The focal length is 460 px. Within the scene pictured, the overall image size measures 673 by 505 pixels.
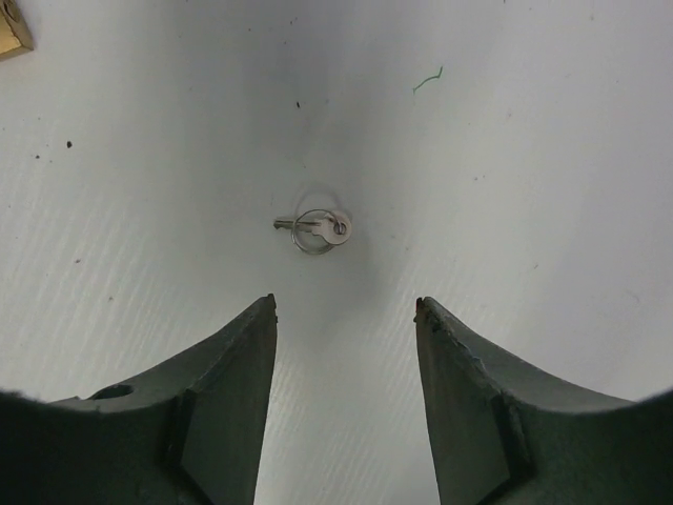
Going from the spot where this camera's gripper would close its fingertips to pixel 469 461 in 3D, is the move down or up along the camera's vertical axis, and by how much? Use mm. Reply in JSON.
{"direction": "down", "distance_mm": 21}

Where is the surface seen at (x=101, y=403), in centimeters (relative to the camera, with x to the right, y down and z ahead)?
(-3.3, 2.2, 6.5)

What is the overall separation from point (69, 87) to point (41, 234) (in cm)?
6.1

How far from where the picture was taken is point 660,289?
240mm

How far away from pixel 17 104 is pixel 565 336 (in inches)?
10.77

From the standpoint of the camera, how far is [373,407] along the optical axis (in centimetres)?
22.9

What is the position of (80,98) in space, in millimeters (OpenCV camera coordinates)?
(-102, -62, 184)

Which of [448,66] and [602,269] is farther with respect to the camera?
[602,269]

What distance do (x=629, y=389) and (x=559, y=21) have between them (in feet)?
0.654

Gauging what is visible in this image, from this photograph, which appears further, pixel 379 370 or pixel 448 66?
pixel 379 370

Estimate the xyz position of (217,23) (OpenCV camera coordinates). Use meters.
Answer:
(-0.048, -0.093, 0.186)

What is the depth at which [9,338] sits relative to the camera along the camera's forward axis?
0.649 feet

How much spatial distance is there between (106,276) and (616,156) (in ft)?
0.811

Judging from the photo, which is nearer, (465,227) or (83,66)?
(83,66)

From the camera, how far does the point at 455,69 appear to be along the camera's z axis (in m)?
0.203

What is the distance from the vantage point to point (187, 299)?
0.674 ft

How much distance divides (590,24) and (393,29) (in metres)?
0.095

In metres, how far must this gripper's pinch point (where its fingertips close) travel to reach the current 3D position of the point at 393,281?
0.072

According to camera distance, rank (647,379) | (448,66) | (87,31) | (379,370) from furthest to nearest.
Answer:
1. (647,379)
2. (379,370)
3. (448,66)
4. (87,31)

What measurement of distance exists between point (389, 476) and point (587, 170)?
7.34 inches

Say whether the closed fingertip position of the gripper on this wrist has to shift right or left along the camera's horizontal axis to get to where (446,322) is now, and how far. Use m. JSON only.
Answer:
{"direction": "right", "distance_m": 0.025}

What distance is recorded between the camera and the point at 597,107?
0.707 feet

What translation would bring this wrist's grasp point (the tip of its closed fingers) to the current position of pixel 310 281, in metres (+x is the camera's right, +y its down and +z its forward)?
(-0.015, -0.004, 0.062)

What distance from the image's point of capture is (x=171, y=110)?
18.9 cm

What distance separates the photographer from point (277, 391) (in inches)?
8.66

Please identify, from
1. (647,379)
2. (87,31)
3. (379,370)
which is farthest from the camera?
(647,379)

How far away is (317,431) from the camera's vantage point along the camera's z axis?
8.94 inches
